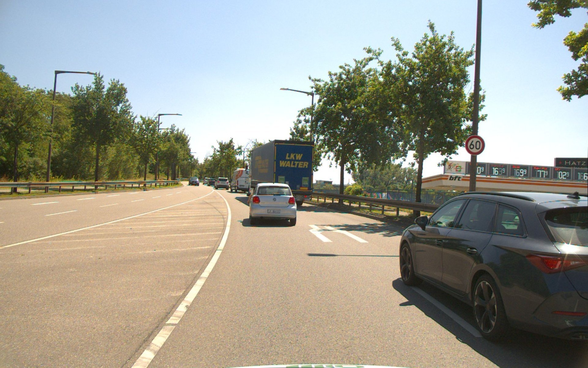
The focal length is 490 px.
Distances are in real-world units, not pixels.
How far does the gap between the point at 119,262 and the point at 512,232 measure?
696 centimetres

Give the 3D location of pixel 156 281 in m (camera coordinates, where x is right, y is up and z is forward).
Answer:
(-2.17, -1.46, 7.52)

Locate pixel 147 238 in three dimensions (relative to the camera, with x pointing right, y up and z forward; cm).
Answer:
(-389, -141, 1271)

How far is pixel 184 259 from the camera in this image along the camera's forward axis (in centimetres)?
974

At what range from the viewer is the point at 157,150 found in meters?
59.0

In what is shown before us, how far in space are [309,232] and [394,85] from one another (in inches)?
317

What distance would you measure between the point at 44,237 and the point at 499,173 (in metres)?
35.1

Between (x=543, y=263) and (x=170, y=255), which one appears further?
(x=170, y=255)

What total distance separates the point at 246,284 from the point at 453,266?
3012mm

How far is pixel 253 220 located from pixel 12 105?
21.0 meters

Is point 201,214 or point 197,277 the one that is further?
point 201,214

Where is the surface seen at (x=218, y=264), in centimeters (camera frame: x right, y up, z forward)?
(-149, -148, 922)

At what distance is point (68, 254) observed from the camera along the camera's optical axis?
9769 millimetres

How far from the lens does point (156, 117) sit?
184ft

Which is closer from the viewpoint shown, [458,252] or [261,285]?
[458,252]

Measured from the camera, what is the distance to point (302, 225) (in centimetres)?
1801

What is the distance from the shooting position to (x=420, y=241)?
7164 mm

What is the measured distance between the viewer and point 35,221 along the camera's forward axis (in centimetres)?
1708

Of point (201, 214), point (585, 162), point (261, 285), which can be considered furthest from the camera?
point (585, 162)

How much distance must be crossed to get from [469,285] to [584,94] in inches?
254

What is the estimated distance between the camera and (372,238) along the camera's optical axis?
1407cm

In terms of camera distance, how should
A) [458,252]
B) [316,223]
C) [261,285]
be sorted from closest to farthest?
[458,252]
[261,285]
[316,223]

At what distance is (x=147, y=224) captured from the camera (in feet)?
54.1
